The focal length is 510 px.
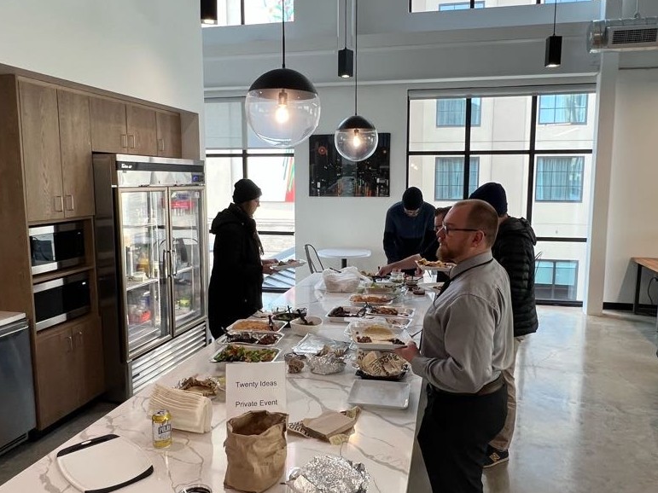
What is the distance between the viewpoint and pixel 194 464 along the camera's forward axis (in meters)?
1.47

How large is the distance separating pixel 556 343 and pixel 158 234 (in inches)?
162

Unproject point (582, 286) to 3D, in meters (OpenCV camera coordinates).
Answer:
(3.49, 0.55, 6.97)

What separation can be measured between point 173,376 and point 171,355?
2309 millimetres

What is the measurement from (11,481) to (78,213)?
245 cm

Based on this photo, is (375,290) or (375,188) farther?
(375,188)

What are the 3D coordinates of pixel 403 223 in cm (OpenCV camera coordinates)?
(70, -22, 475)

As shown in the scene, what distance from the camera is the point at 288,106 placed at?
8.05 ft

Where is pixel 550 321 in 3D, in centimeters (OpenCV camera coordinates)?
(267, 90, 611)

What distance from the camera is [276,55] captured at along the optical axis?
6916 mm

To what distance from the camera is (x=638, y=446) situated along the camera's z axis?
3.23 m

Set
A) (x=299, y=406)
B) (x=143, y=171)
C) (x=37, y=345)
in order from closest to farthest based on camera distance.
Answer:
(x=299, y=406)
(x=37, y=345)
(x=143, y=171)

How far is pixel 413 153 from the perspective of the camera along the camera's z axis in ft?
23.4

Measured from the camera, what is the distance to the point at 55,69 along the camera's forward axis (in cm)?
309

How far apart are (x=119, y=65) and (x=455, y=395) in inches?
128

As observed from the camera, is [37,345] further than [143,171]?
No

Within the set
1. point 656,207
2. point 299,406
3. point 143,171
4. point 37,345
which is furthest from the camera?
point 656,207

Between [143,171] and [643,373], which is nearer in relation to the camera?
[143,171]

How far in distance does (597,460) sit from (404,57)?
5.21 meters

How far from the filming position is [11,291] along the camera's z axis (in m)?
3.14

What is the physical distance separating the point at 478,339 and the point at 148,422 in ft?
3.78

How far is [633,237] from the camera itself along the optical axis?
6449 millimetres

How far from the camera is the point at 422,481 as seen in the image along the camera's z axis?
2.32 meters
